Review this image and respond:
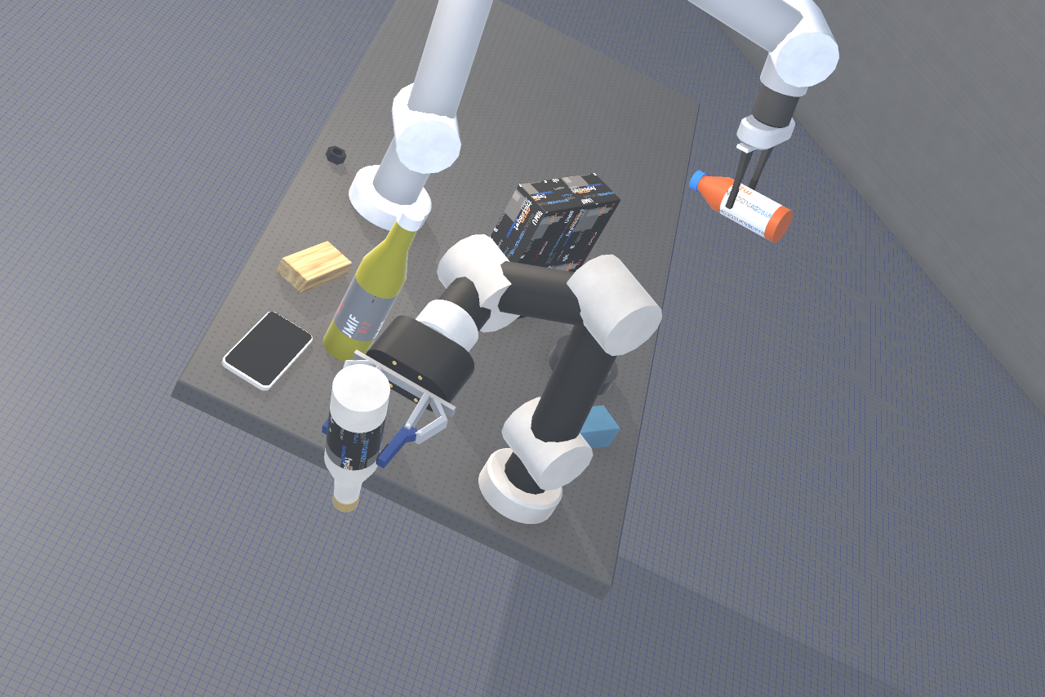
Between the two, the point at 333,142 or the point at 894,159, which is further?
the point at 894,159

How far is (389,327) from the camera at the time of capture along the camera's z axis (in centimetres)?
198.2

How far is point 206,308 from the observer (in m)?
3.42

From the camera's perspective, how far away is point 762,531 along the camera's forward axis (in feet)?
12.07

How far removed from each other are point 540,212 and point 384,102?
558mm

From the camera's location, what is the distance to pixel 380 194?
99.09 inches

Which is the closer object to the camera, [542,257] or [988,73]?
[542,257]

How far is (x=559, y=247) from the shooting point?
242.3 centimetres

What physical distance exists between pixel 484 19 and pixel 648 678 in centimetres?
137.2

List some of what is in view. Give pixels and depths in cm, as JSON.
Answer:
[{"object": "bottle", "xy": [744, 206], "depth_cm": 260.2}]

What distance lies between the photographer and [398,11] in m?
3.04

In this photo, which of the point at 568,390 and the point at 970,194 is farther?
the point at 970,194

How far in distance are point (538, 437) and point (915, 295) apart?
288.3 centimetres

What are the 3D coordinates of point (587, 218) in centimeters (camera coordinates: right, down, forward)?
(9.0, -18.0, 241.4)

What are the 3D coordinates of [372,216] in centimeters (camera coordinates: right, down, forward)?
(-21.5, -18.9, 250.6)

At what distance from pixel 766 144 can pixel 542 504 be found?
0.69 meters

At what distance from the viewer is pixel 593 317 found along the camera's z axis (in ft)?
6.44

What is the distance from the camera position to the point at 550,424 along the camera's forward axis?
2093mm
